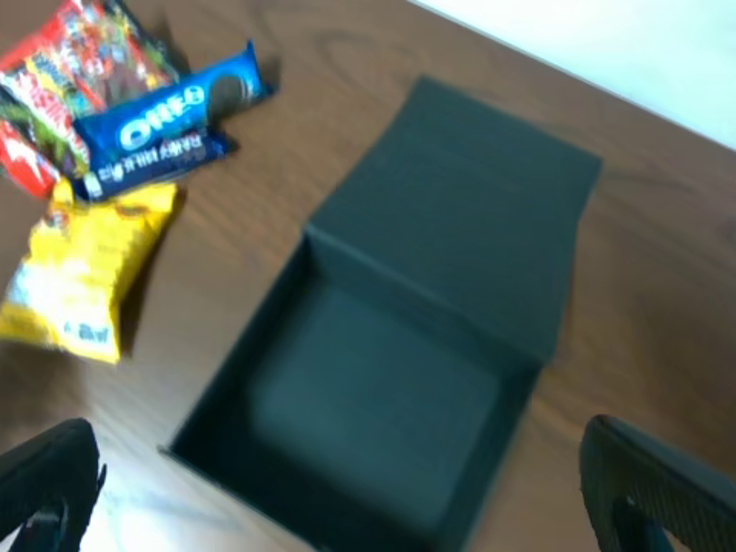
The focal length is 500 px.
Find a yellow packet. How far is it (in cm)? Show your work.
Location: (92, 238)
Edges: (30, 241), (134, 278)
Span in pixels = √((134 - 30)² + (278 - 241)²) = 110 px
True span ≈ 8.9 cm
Depth = focal length · true span / span in pixels = 500 · 8.9 / 110 = 40.5 cm
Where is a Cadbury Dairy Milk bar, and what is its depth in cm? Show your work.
Location: (215, 92)
Edges: (87, 146), (258, 70)
Span in pixels = √((258 - 87)² + (146 - 70)²) = 187 px
True span ≈ 16.7 cm
Depth = focal length · true span / span in pixels = 500 · 16.7 / 187 = 44.7 cm
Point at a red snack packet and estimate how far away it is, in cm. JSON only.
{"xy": [88, 63], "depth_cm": 44.4}
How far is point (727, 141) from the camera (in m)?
0.500
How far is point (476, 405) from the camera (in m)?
0.410
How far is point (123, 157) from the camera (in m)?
0.441
